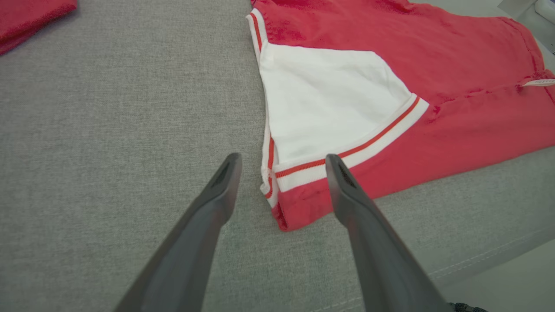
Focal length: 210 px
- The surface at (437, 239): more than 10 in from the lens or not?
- no
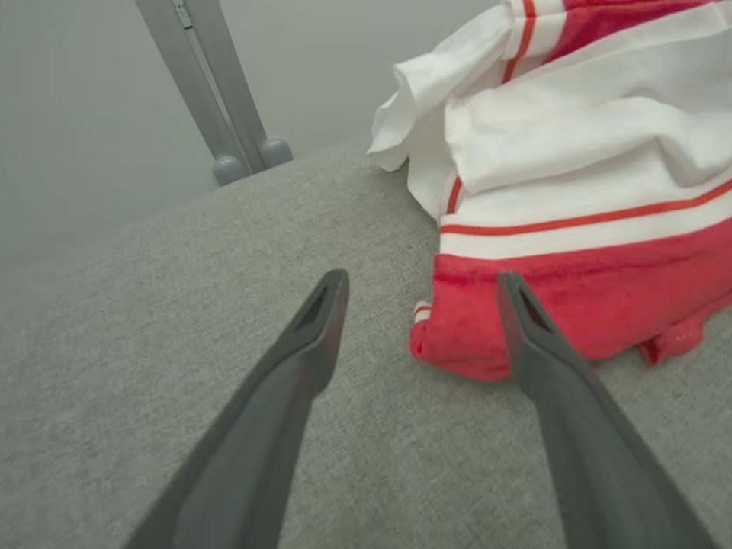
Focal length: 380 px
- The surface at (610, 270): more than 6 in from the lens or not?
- no
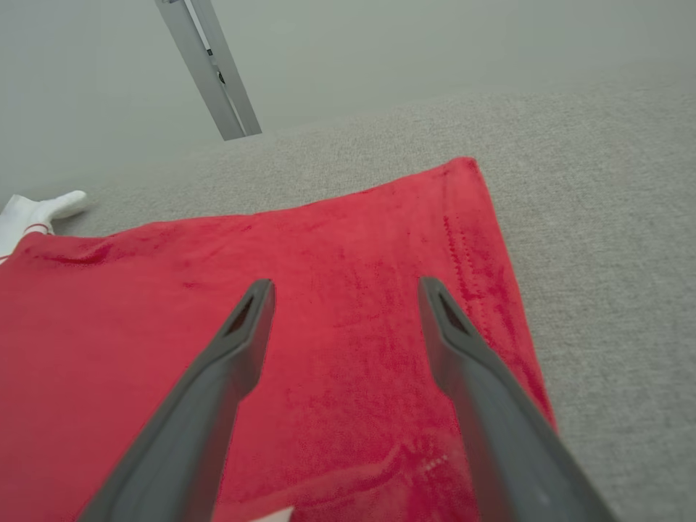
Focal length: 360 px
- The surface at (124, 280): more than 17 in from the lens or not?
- no
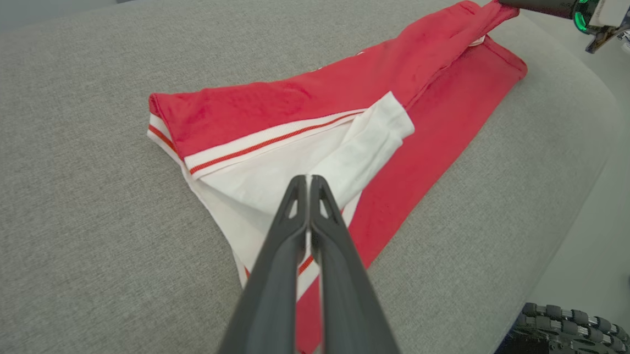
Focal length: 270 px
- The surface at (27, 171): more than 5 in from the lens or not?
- yes
